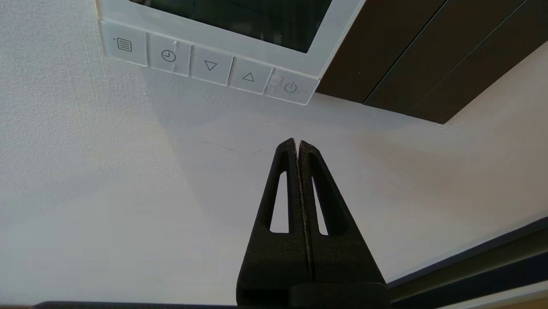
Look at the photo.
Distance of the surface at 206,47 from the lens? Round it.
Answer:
I'd say 10 cm.
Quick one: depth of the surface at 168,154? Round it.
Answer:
About 18 cm from the camera.
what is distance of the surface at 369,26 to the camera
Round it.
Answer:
Looks like 10 cm.
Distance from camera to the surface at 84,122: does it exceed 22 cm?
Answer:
No.
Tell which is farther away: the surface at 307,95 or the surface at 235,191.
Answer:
The surface at 235,191.
